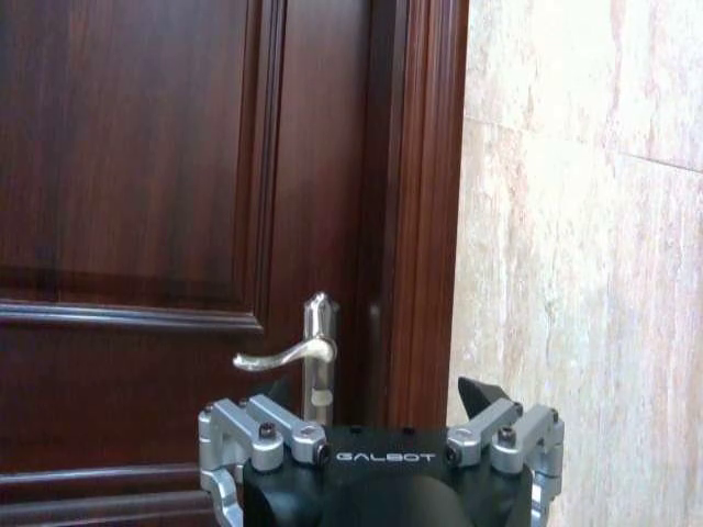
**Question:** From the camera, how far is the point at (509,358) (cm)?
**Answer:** ~41.0 centimetres

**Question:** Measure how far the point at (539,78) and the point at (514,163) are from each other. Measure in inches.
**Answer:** ~3.4 inches

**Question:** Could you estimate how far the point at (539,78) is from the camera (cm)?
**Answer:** ~42.4 centimetres

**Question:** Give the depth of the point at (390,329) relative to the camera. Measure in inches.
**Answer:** ~14.7 inches

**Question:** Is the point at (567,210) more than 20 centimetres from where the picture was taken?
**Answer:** yes

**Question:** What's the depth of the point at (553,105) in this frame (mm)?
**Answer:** ~429 millimetres

